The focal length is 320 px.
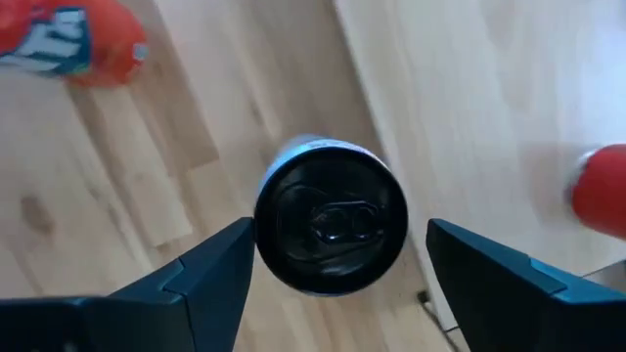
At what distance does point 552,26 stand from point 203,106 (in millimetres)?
261

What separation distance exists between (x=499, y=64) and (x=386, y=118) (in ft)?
0.290

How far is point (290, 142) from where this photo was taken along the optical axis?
26.1 cm

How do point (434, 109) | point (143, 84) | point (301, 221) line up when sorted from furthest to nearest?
1. point (143, 84)
2. point (434, 109)
3. point (301, 221)

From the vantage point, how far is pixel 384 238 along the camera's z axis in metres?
0.115

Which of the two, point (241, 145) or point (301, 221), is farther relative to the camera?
point (241, 145)

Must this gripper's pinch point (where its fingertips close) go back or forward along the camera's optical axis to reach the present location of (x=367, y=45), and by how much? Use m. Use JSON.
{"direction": "forward", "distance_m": 0.103}

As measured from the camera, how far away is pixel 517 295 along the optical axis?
65mm

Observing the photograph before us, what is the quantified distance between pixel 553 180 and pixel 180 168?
0.952 feet

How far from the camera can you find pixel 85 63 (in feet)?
0.584

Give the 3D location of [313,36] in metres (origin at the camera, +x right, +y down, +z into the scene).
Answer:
(-0.004, -0.111, 0.250)

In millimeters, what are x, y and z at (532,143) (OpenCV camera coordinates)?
(158, -25, 232)

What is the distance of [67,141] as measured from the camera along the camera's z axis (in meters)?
0.244

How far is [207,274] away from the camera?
2.63 inches

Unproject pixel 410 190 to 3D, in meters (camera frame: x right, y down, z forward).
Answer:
(0.067, 0.010, 0.231)

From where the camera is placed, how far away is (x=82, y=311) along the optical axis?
35 millimetres

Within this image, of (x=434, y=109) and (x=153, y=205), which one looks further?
(x=153, y=205)

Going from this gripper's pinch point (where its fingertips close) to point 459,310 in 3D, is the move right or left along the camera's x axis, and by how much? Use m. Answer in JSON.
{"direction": "right", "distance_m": 0.028}

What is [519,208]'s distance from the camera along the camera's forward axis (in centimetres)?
24.0

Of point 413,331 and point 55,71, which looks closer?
point 55,71

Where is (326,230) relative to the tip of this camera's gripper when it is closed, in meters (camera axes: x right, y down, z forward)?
(-0.008, 0.000, 0.003)

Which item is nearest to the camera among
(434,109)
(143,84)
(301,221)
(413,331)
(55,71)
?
(301,221)

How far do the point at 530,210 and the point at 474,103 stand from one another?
9.5 cm

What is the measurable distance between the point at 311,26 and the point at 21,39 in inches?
6.95

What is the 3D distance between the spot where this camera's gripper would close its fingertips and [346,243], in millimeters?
7

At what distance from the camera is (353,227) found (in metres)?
0.113

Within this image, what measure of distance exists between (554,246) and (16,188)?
0.425 metres
